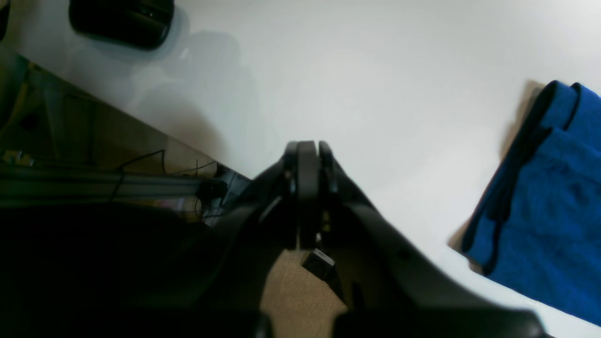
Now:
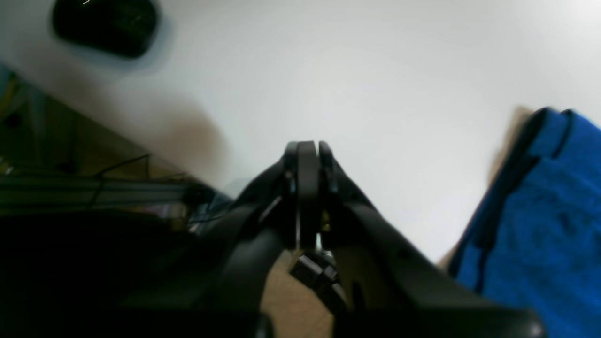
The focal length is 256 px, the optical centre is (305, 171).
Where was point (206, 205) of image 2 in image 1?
[220, 200]
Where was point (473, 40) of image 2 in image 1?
[483, 16]
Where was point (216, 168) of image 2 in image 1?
[233, 151]
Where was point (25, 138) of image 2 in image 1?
[43, 140]
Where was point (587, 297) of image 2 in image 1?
out of view
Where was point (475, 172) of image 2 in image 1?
[488, 146]
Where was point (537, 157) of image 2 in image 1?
[549, 129]
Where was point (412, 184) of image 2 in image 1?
[424, 159]
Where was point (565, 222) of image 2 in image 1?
[579, 192]
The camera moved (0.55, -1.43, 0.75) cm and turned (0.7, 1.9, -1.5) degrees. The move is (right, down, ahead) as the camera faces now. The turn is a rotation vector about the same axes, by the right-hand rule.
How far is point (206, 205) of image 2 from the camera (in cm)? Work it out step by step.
Same point in image 1: (220, 200)
Lens distortion: small
With the camera's turn undone = (220, 200) rotated by (-0.7, -1.9, 1.5) degrees = (210, 201)
Shift in x = 210 - 206 = 4 px, too small to triangulate
Depth by eye ~ 90.0 cm
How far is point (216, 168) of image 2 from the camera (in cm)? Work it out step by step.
Same point in image 1: (233, 151)
Lens distortion: small
With the camera's turn undone = (233, 151) rotated by (-0.7, -1.9, 1.5) degrees = (224, 152)
Shift in y = 152 - 168 = -16 px
Pixels from centre = 152 - 171 = -19 px
Depth = (focal length * move down - pixels from centre * move ahead) / shift = (256 * (-1.43) - (-19) * 0.75) / (-16) = (-366.08 - (-14.25)) / (-16) = -351.83 / (-16) = 22.0 cm
